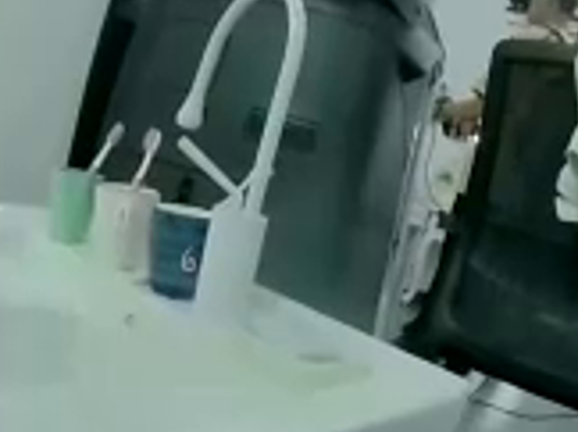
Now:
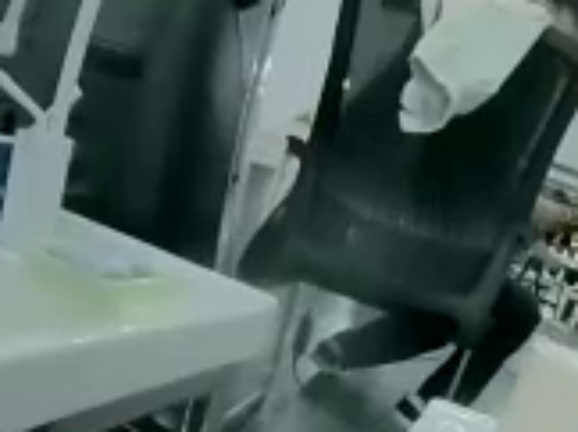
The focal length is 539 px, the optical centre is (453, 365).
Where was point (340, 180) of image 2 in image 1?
[491, 256]
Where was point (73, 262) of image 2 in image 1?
[265, 340]
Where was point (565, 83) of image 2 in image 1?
out of view
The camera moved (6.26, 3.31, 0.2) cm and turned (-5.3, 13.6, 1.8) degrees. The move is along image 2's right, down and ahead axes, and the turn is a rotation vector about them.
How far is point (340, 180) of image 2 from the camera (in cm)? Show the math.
In image 1: (491, 256)
Lens distortion: too large to triangulate
Estimated depth ≈ 94.4 cm
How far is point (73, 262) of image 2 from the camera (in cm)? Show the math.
In image 1: (265, 340)
Lens distortion: too large to triangulate
Estimated depth ≈ 38.4 cm
